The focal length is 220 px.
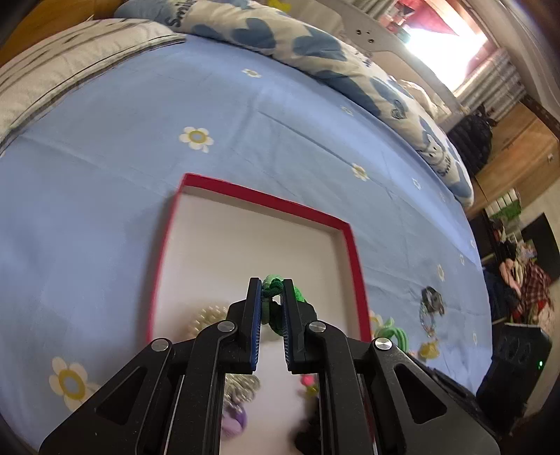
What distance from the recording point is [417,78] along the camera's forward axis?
1.02 meters

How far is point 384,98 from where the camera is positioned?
0.61 m

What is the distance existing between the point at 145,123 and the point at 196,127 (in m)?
0.07

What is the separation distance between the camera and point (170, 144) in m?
0.23

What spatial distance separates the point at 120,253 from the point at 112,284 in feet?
0.09

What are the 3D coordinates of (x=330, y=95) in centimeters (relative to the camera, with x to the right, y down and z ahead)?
(19.8, -44.3, 58.8)

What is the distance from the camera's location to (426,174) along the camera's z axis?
713 mm

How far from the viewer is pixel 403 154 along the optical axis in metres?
0.65

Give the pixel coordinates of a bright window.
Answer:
[445, 46]

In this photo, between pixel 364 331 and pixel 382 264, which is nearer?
pixel 364 331

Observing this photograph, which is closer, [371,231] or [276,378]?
[276,378]

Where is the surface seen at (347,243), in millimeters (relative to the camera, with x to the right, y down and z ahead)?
(100, 17, 269)

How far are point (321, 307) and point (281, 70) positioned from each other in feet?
2.12

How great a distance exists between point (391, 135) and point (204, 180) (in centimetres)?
75.2

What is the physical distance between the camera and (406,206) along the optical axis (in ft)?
1.46

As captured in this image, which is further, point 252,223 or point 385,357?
point 252,223

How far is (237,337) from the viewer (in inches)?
2.93

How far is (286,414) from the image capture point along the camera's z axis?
5.66 inches
